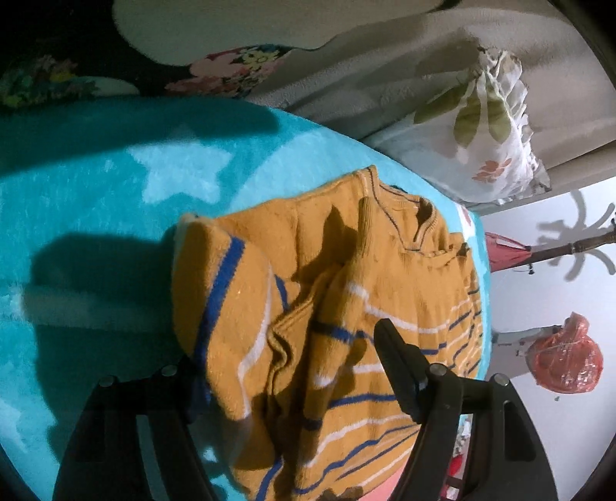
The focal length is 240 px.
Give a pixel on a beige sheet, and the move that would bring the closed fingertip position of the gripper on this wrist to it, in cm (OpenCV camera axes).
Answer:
(365, 69), offset (5.7, -21.2, 3.6)

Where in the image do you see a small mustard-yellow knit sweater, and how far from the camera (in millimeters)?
[338,293], 116 millimeters

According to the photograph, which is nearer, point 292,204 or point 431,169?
point 292,204

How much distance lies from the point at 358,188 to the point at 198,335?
15.1cm

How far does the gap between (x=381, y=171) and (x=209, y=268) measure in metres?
0.219

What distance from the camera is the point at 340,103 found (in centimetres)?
22.2

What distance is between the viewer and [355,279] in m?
0.117

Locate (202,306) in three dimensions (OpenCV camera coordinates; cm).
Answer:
(-3.4, 1.6, 7.3)

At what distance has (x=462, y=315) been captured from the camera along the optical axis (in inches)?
9.78

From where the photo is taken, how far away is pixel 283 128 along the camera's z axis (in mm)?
160

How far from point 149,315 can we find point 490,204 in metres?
0.720

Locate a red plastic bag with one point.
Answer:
[565, 355]

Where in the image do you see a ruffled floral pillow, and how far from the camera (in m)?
[488, 131], 0.172 m

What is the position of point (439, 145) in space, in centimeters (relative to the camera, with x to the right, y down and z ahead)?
(16.1, -13.4, 22.7)

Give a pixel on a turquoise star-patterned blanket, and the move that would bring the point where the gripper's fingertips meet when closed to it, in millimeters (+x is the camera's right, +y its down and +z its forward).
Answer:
[115,200], offset (-92, -62, -45)

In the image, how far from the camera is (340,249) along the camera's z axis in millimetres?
153

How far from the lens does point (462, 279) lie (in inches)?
10.83

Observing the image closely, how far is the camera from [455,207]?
1.329ft

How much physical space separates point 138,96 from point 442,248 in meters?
0.341

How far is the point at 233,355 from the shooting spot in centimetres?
7.9

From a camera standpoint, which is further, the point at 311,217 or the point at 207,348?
the point at 311,217

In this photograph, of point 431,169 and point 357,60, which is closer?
point 357,60
